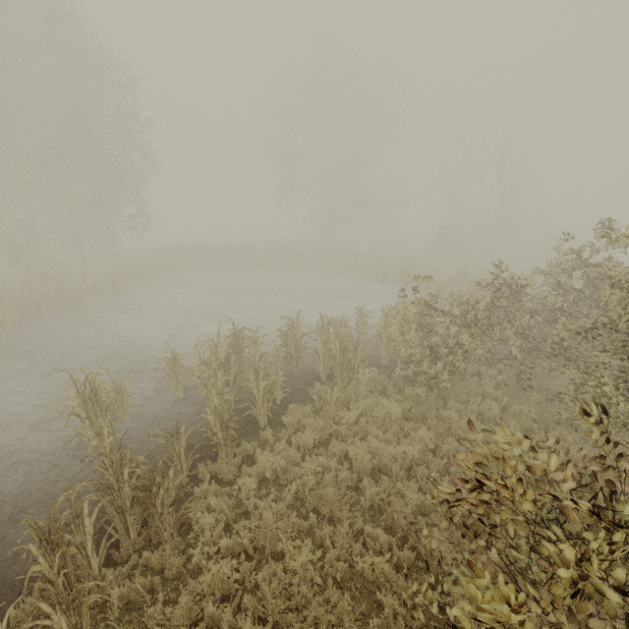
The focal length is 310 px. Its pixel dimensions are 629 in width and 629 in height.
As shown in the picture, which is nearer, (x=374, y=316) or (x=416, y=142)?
(x=374, y=316)

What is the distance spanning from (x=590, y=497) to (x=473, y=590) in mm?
1643

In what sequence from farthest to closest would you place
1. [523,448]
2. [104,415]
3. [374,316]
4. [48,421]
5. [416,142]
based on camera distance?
[416,142]
[374,316]
[48,421]
[104,415]
[523,448]

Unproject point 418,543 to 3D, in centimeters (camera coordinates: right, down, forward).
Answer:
(171, 378, 518)

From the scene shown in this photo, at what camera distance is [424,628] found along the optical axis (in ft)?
13.6

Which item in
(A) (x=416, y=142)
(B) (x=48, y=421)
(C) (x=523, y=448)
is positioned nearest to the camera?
(C) (x=523, y=448)

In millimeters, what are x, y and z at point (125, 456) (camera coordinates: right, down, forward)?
(-3182, 2388, 5289)

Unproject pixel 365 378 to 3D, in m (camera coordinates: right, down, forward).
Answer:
(1.38, 1.75, 8.56)

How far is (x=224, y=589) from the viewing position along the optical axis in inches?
176

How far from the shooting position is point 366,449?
662cm

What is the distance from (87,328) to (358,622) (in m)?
14.8

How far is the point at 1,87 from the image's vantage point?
16.6 metres

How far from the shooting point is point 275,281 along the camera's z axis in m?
22.0

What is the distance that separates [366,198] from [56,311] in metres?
27.1

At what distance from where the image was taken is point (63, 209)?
858 inches

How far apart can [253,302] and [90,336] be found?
7.58 metres

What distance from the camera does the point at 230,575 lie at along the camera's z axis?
4.37 m

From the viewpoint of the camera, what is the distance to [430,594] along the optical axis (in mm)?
3939

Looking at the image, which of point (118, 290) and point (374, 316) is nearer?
point (374, 316)

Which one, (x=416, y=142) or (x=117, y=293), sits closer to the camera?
(x=117, y=293)

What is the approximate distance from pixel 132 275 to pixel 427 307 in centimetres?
1893

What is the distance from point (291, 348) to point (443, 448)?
506cm

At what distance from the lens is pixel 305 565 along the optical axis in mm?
4863
